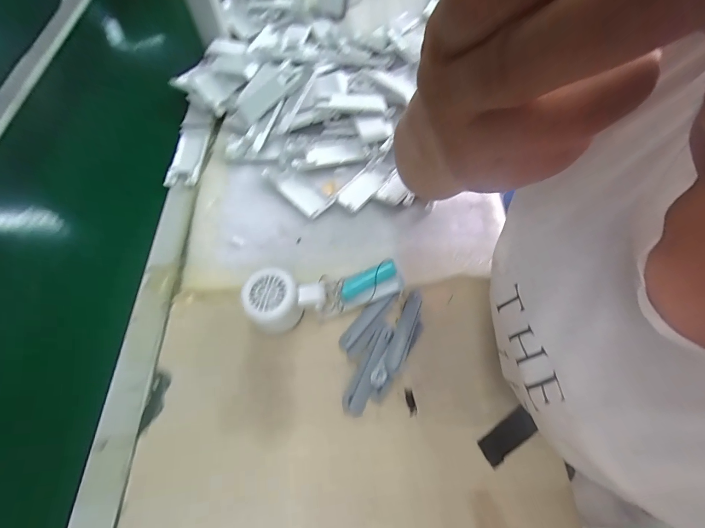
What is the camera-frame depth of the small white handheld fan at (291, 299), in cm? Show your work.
Edges: (244, 311), (394, 261)
True size across the line of sight ~ 16.9 cm
Apparent size = sqrt((394 - 244)**2 + (311 - 261)**2) = 158 px
Focal length ~ 340 px
Distance from the camera = focal length * true size / apparent size = 340 * 16.9 / 158 = 36.4 cm
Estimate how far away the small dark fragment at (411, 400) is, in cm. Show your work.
Edges: (407, 388), (414, 415)
True size across the line of sight ~ 2.8 cm
Apparent size = sqrt((414 - 407)**2 + (415 - 388)**2) = 28 px
Distance from the camera = focal length * true size / apparent size = 340 * 2.8 / 28 = 34.0 cm
